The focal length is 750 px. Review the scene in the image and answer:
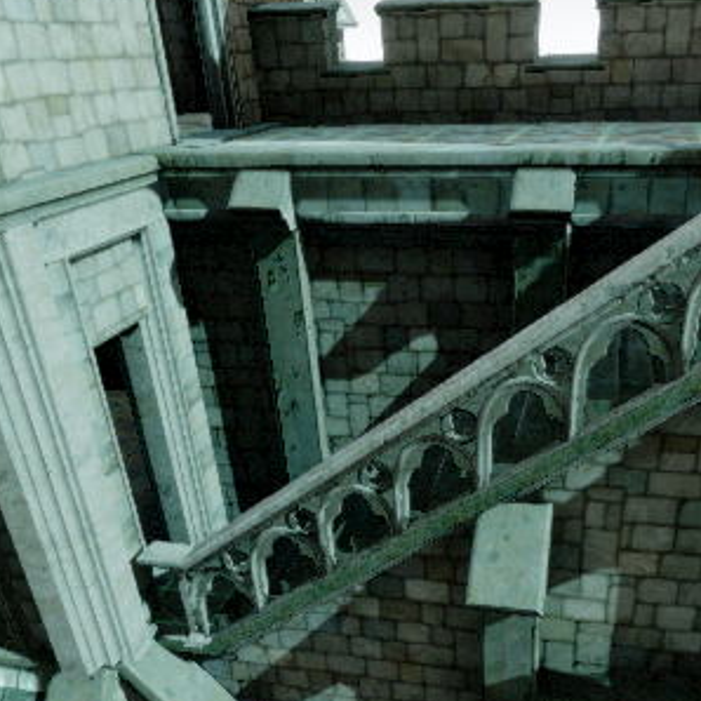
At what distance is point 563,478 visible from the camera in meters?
7.23

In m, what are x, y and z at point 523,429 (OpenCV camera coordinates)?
(1.80, 0.83, 7.58)

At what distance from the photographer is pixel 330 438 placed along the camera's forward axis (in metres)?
10.9

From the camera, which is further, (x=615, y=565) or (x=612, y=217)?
(x=612, y=217)

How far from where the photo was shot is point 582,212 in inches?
337

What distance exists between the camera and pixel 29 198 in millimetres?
7625

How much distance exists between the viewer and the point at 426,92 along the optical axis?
40.6 ft

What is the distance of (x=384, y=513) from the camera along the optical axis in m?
7.94

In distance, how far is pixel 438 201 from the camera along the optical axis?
902 cm

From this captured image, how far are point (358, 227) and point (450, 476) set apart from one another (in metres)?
3.29

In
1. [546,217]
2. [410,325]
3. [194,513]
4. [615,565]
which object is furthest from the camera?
[194,513]

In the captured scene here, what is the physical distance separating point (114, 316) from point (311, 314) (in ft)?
7.91

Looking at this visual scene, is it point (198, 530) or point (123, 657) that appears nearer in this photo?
point (123, 657)

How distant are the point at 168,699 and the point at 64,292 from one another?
4984 millimetres

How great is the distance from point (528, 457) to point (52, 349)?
190 inches

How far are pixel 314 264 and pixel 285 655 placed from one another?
197 inches

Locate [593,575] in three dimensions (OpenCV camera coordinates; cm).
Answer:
(259, 239, 750)

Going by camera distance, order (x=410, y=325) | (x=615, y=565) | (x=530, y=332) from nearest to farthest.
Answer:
(x=530, y=332), (x=615, y=565), (x=410, y=325)

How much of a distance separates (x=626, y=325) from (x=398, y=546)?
3.32 meters

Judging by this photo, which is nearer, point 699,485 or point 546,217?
point 699,485

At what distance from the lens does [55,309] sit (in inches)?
315

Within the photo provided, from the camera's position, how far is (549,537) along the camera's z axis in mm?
7193

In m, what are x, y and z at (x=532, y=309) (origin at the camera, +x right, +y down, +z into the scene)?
(2.23, -0.46, 9.08)
